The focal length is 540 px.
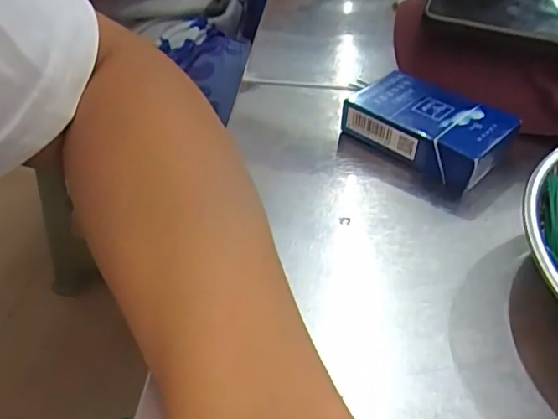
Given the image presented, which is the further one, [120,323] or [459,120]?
[120,323]

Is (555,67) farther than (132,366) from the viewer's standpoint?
No

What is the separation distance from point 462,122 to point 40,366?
3.907ft

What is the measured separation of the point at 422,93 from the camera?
34.6cm

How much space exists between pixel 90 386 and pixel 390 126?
1.133 m

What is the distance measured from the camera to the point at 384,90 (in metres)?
0.339

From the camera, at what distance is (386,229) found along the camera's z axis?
0.278 metres

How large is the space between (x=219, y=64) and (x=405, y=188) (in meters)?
0.515

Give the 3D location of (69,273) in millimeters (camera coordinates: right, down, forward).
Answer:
(-448, 137, 1156)

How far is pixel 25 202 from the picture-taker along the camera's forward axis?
1.147m

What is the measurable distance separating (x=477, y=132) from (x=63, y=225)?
0.961 meters

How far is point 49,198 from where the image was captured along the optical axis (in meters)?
1.034

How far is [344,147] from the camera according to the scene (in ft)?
1.137

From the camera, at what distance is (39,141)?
0.259m

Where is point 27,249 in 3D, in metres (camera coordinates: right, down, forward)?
(-0.548, 0.087, 1.177)

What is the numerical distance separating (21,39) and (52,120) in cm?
3.7

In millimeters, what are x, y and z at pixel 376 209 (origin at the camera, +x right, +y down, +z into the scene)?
(52, 0, 290)

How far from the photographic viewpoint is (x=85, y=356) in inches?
48.12

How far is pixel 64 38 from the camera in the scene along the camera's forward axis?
0.253 metres

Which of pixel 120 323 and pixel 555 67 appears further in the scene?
pixel 120 323

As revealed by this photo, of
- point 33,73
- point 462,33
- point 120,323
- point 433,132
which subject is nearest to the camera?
point 33,73

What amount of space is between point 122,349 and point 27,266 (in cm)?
27.8

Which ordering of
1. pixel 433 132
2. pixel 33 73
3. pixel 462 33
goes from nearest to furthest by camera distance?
pixel 33 73, pixel 433 132, pixel 462 33
